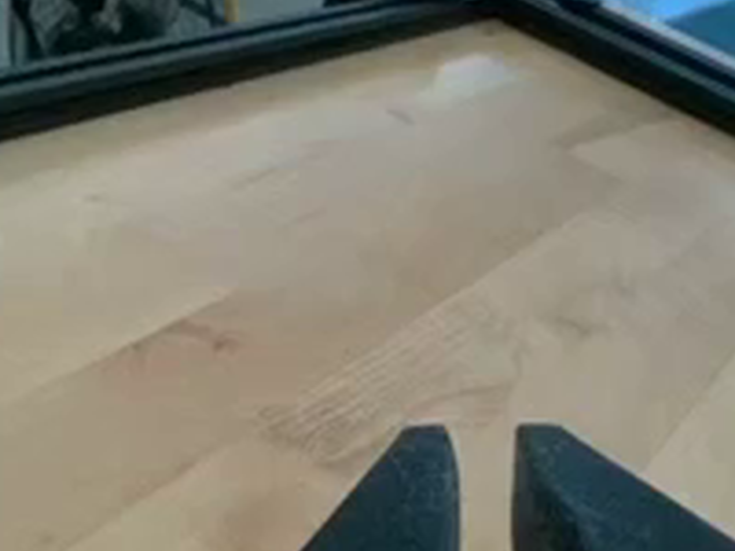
Checking: how far is pixel (251, 486) from my camera right now?
A. 15.7 cm
B. 31.9 cm
C. 64.9 cm
B.
How much extra distance from the camera does pixel (108, 156) have compared with pixel (178, 365)?
A. 9.7 cm
B. 15.2 cm
C. 6.1 cm
D. 24.1 cm
A.
Please tell me the depth of pixel (361, 53) as seen from the camera.
A. 63.9 cm
B. 41.5 cm
C. 26.9 cm
A.
Say the depth of pixel (181, 200).
A. 66.9 cm
B. 28.8 cm
C. 102.0 cm
D. 43.9 cm
D.
